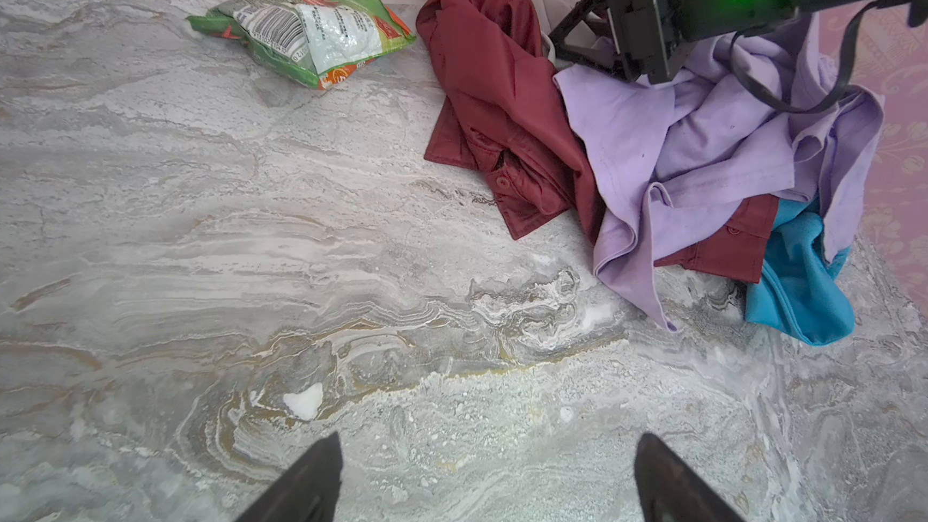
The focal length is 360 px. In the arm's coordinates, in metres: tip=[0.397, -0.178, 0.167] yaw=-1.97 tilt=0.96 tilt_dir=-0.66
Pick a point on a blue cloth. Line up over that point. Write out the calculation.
Blue cloth: at (797, 289)
Where the gripper would land: (401, 445)
Error right in the picture ≈ 0.370 m
Error up in the picture ≈ 0.123 m
Picture right, in the arm's axes = (cos(yaw), sin(yaw)) = (cos(-1.97), sin(-1.97)) = (-0.389, -0.921)
Picture up, in the arm's axes = (-sin(yaw), cos(yaw)) = (0.921, -0.389)
Move = error right * picture right + error up * picture up = 0.370 * (-0.389, -0.921) + 0.123 * (0.921, -0.389) = (-0.031, -0.389) m
Goal = tip + move = (0.397, -0.178) + (-0.031, -0.389) = (0.366, -0.567) m
Length of the move = sqrt((-0.031)^2 + (-0.389)^2) = 0.390 m
Already lined up (within 0.02 m)? 0.390 >= 0.02, so no
